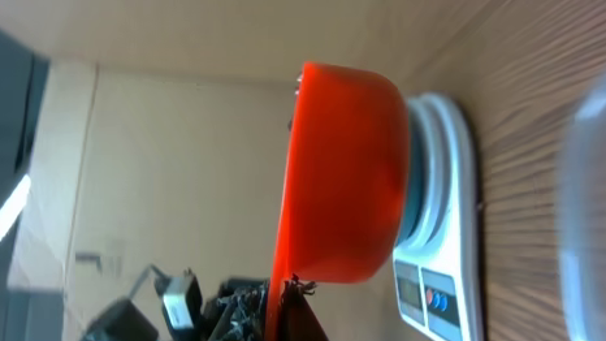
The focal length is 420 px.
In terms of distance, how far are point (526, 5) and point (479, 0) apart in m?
0.071

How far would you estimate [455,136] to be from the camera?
0.341 metres

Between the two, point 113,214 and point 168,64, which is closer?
point 168,64

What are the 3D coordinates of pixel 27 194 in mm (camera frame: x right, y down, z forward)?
(-794, 70, 1172)

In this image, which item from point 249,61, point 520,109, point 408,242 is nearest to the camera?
point 520,109

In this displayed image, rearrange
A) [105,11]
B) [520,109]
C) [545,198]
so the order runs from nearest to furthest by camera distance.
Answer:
[545,198]
[520,109]
[105,11]

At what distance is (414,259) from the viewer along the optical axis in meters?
0.408

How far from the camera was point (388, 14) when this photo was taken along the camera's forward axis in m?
0.620

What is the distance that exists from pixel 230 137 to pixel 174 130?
0.527ft

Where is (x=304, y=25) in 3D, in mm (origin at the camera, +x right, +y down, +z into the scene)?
(3, -268, 771)

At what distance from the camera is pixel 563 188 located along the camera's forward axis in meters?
0.251

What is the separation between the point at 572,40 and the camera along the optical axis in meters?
0.248

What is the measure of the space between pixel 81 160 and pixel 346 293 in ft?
2.811

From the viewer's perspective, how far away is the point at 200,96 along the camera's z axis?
117.2cm

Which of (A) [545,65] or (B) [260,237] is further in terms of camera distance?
(B) [260,237]

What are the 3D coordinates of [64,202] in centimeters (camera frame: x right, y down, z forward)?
(-68.8, 9.2, 117.9)

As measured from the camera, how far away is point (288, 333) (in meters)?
0.072

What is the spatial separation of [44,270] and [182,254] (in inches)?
15.77

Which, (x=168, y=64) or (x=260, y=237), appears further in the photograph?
(x=260, y=237)

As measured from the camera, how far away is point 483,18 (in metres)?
0.348

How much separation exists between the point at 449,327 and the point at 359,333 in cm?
36.3

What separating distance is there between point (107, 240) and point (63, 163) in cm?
25.6

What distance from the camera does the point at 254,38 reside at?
85.0cm
